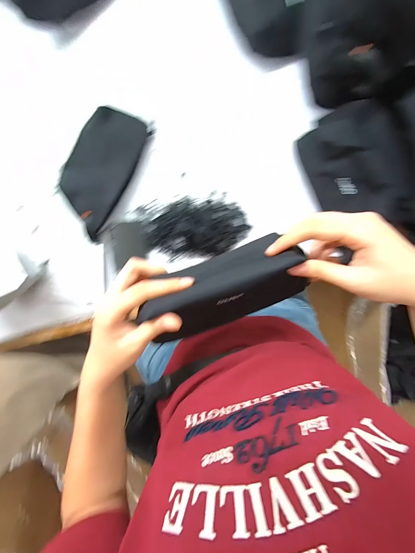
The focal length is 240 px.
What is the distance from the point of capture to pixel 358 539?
0.15 m

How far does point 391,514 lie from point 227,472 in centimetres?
10.9

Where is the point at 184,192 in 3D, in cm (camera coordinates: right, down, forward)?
(-3.8, -14.0, 39.6)

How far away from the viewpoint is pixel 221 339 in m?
0.33

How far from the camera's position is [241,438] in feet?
0.69

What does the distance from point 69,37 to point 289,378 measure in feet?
2.04

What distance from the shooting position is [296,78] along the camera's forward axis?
0.38 meters

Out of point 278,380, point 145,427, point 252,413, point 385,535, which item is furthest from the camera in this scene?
point 145,427

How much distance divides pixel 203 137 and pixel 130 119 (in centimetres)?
11.8

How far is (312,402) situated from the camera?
22.1 centimetres

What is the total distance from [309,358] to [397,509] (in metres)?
0.14

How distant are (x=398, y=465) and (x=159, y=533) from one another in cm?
17.8

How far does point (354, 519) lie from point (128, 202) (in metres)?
0.44

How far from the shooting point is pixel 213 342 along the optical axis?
0.33 meters

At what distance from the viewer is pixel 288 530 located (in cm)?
16.1

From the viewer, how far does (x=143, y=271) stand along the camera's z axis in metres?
0.24

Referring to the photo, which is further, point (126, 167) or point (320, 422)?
point (126, 167)

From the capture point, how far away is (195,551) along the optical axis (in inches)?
6.25

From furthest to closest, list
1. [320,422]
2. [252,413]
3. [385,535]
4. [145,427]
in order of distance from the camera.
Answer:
[145,427]
[252,413]
[320,422]
[385,535]

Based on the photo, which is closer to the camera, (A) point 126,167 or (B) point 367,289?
(B) point 367,289

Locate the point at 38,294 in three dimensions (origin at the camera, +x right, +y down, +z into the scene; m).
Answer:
(-0.301, 0.033, 0.423)

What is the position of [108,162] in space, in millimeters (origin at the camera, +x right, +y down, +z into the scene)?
(-154, -177, 370)

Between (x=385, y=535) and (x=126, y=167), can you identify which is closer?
(x=385, y=535)
